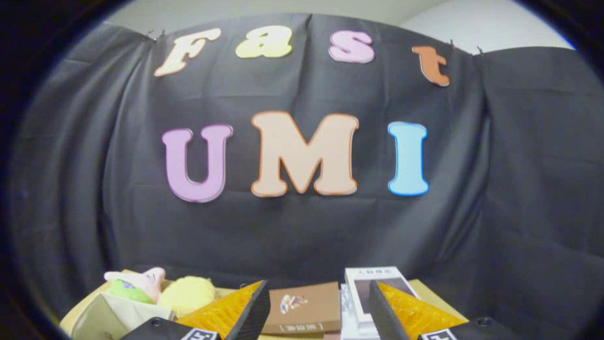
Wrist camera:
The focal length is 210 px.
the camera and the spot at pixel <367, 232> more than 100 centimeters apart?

no

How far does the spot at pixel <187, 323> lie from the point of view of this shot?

around 6.7 centimeters

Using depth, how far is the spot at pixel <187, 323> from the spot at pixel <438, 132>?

around 95.7 centimeters

